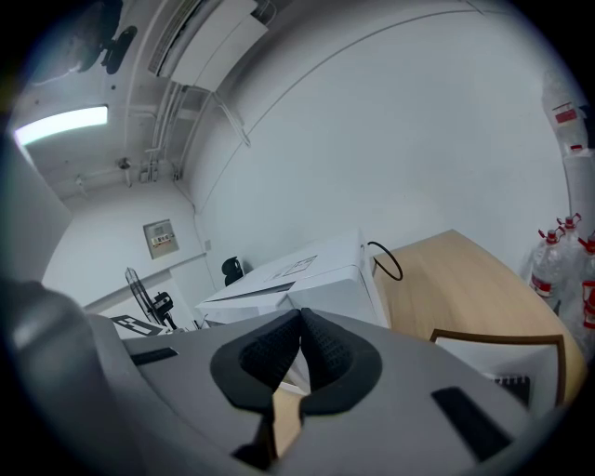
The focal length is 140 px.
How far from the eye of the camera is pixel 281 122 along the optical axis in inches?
39.70

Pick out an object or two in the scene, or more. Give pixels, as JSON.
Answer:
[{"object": "wall sign", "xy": [160, 239]}, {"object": "ceiling light", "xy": [60, 125]}]

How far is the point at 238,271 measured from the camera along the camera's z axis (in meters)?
1.670

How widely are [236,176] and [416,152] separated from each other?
1.665 m

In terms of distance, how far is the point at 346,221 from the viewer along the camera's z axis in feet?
3.227

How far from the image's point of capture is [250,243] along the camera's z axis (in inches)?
63.96

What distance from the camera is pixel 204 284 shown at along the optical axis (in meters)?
2.173

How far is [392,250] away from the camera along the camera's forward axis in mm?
843

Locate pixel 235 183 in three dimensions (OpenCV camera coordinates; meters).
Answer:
(-0.742, -0.642, 1.491)

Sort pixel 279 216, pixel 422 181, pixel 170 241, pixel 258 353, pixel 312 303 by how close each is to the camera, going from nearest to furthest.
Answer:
1. pixel 258 353
2. pixel 312 303
3. pixel 422 181
4. pixel 279 216
5. pixel 170 241

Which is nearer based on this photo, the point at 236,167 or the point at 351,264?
the point at 351,264

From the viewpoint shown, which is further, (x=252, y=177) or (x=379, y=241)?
(x=252, y=177)

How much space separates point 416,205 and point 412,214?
60 mm

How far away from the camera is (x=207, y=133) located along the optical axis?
1552 millimetres

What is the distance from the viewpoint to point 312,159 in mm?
977

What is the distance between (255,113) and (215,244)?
6.392 feet

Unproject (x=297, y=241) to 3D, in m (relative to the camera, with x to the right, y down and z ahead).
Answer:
(-0.016, 0.021, 1.254)

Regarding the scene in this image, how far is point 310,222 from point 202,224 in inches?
85.07
